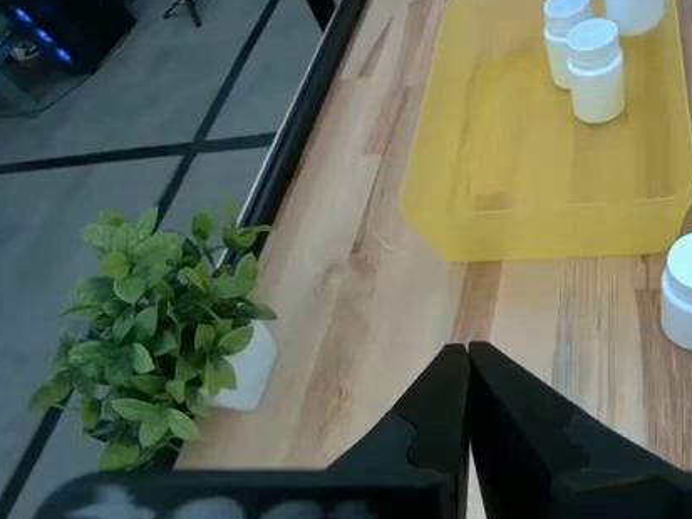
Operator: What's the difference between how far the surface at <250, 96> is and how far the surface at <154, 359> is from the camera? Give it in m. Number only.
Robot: 1.84
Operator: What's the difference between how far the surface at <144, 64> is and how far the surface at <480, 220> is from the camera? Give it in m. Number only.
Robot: 2.41
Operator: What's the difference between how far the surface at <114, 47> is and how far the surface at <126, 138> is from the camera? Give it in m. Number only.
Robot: 0.58
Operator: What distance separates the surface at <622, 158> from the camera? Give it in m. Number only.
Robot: 0.39
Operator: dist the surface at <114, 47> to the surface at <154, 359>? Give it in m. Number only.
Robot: 3.07
